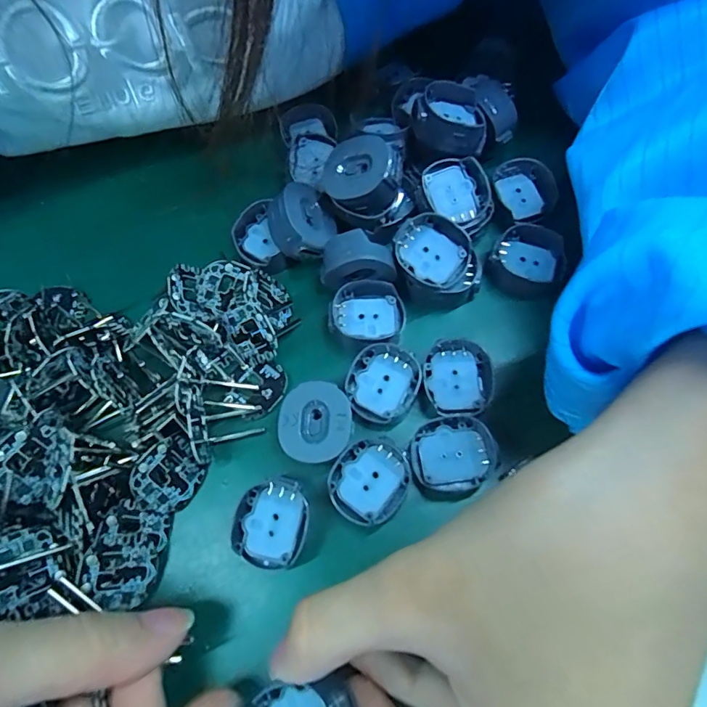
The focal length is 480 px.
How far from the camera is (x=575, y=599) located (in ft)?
0.29

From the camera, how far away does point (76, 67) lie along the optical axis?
0.17 m

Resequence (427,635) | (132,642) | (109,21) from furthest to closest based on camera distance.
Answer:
(109,21)
(132,642)
(427,635)

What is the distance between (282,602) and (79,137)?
208 millimetres

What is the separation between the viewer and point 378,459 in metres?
0.17

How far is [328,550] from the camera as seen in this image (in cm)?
16.7

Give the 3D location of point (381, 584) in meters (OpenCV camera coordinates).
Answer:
(0.006, 0.052, 0.108)

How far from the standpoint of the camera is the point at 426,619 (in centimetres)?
10.1

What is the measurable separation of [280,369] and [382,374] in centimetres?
3.9

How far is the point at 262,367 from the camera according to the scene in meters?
0.18

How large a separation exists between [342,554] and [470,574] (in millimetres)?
77

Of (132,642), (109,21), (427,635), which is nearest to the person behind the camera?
(427,635)

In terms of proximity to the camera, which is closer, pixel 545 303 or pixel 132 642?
pixel 132 642

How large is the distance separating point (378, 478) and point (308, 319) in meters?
0.07

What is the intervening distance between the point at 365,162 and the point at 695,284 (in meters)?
0.12

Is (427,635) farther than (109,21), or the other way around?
(109,21)

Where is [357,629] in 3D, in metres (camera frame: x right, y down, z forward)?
(0.001, 0.063, 0.110)

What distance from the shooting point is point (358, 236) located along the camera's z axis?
0.575 feet

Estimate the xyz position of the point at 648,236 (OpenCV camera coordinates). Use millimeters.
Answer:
(60, -24, 98)

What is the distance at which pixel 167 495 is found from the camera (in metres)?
0.16

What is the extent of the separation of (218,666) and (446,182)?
190mm

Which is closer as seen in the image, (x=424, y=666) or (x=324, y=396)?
(x=424, y=666)

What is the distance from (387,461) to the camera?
0.17 m
